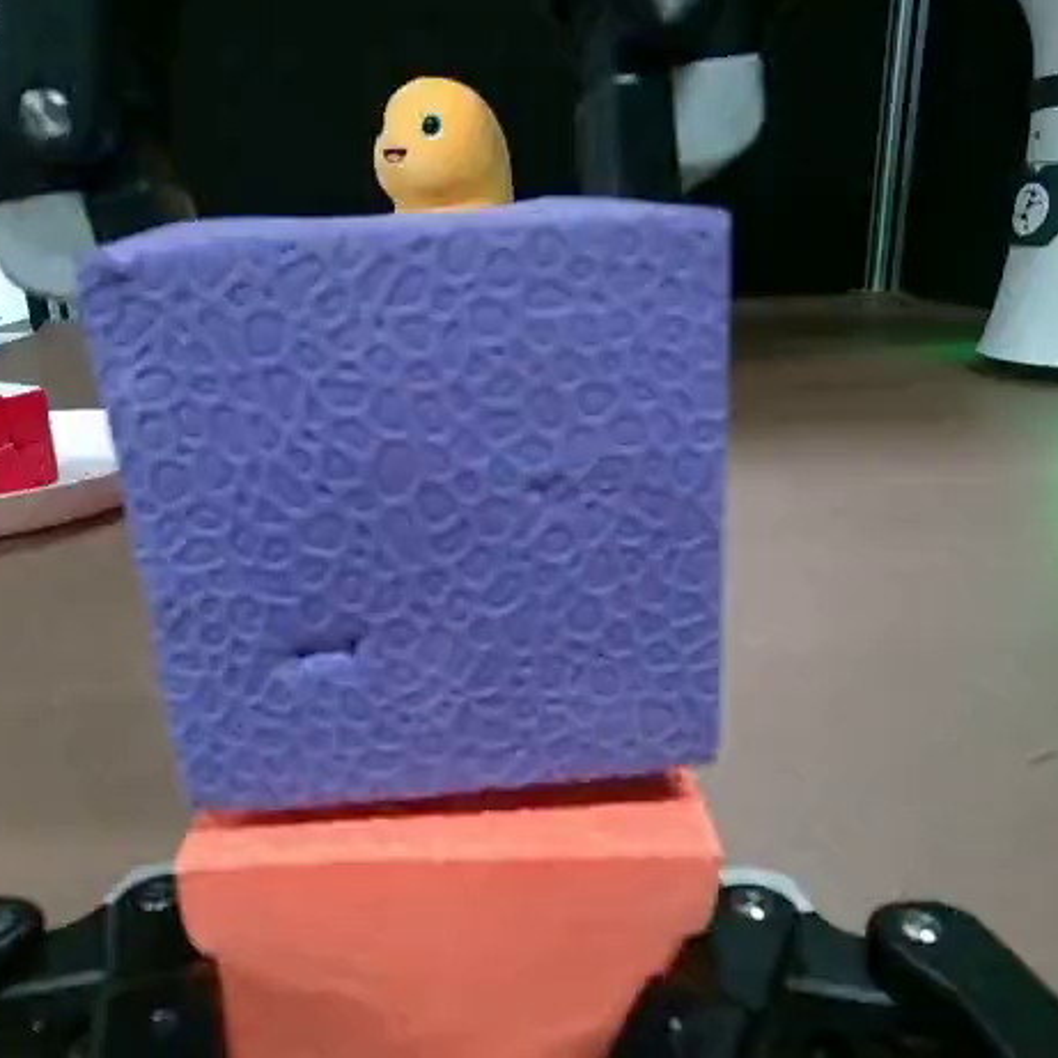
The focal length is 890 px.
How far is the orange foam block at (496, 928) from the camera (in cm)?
9.4
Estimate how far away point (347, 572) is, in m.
0.084
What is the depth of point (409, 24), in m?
1.139
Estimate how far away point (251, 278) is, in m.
0.075
